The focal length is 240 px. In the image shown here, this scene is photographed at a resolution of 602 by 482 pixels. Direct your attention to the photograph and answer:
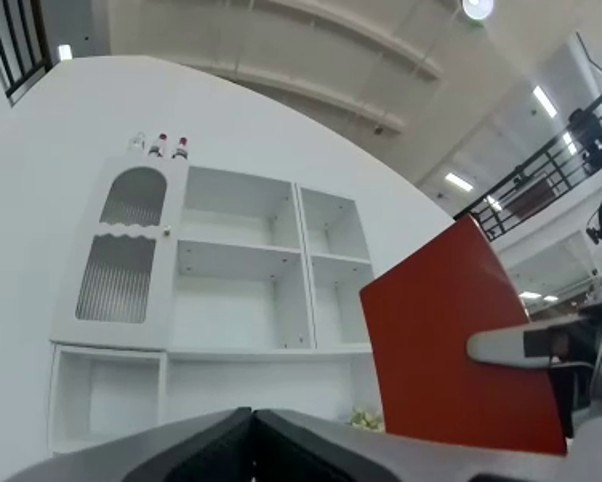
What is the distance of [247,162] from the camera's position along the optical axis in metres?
1.33

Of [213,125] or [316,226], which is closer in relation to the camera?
[316,226]

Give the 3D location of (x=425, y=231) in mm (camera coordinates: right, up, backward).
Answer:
(887, 90, -1723)

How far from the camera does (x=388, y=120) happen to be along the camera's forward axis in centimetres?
565.7

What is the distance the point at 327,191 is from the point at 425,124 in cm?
597.6

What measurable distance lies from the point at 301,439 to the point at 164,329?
544 mm

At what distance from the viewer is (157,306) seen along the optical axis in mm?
504

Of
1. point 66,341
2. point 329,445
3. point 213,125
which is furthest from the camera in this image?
point 213,125

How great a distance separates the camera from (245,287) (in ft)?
2.97

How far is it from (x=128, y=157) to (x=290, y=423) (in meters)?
0.94

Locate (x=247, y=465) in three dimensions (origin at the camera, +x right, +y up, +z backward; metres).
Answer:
(-0.020, -0.098, -0.076)

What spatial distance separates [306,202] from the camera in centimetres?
105.5

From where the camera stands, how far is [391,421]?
214 mm

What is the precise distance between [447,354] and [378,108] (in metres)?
6.24

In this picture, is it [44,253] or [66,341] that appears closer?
[66,341]

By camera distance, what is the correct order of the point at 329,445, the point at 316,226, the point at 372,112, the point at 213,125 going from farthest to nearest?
the point at 372,112
the point at 213,125
the point at 316,226
the point at 329,445

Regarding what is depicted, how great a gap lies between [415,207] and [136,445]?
204.4 cm

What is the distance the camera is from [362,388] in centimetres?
81.0

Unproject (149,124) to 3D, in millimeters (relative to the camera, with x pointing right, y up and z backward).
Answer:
(-845, 733, -1234)

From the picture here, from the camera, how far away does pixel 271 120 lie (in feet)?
5.58

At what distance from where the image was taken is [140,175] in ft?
2.30

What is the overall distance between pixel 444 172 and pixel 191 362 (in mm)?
6620

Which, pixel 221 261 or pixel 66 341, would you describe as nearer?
pixel 66 341
